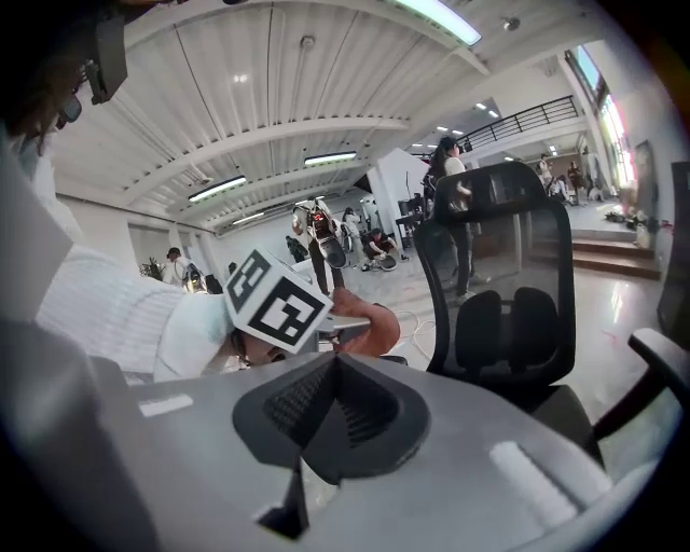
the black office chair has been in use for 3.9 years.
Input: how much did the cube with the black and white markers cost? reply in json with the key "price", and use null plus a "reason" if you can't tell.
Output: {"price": null, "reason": "can't tell the cost from a photo"}
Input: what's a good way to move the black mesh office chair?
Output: hold it firmly by the sides of the backrest frame and push it slowly, watching out for people and cables.
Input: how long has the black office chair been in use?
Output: 3.9 years
Input: Is point (270, 138) more distant from the camera than 0.99 m? (yes/no)
Output: Yes.
Input: Can you tell how far point (232, 174) is from the camera?
Output: 2.88 m.
Input: Give the 3D distance separating the spot at (374, 329) and point (232, 174).
Output: 4.19 m.
Input: Next: depth of point (252, 176) minus depth of the spot at (374, 329).
Output: 3.12 m.
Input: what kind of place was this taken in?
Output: it's a big, bright indoor space with a pale ribbed ceiling, strip lights and people around.
